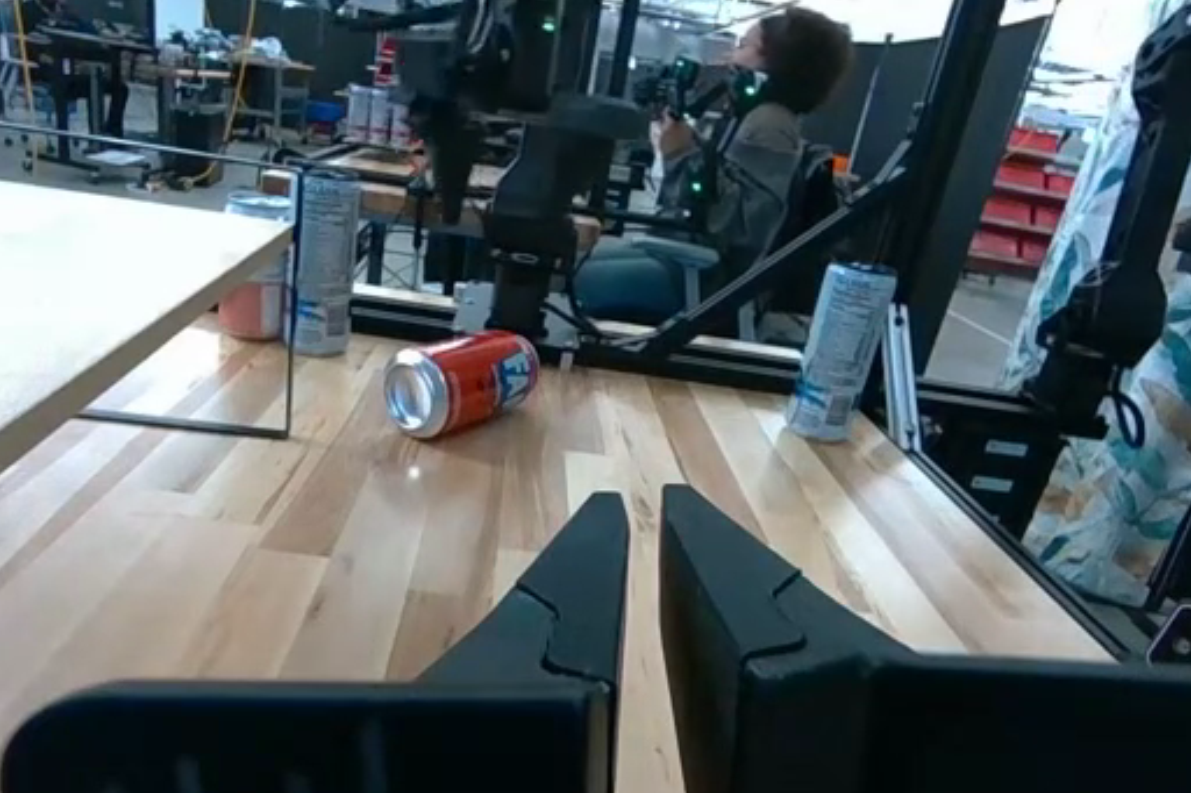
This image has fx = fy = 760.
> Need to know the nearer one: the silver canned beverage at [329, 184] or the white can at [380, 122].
silver canned beverage
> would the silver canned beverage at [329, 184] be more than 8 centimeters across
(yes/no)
No
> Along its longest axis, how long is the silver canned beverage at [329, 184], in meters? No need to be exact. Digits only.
0.16
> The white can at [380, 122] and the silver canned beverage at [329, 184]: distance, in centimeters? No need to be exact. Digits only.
187
